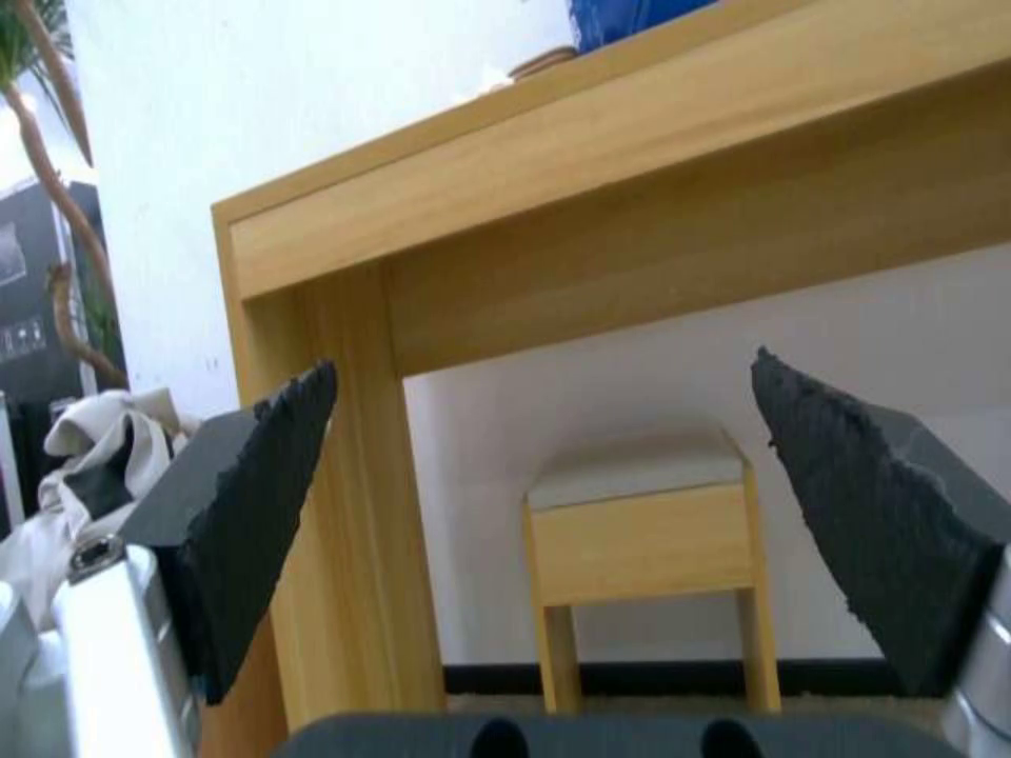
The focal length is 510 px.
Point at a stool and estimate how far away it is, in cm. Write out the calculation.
Pixel: (642, 515)
Opposite edges: (530, 586), (765, 561)
Apparent size = √((765 - 530)² + (586 - 561)²) = 236 px
Real size ≈ 33.2 cm
Distance from the camera = focal length × real size / apparent size = 510 × 33.2 / 236 = 71.7 cm
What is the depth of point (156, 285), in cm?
135.7
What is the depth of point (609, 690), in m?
1.011
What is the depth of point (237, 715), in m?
0.780
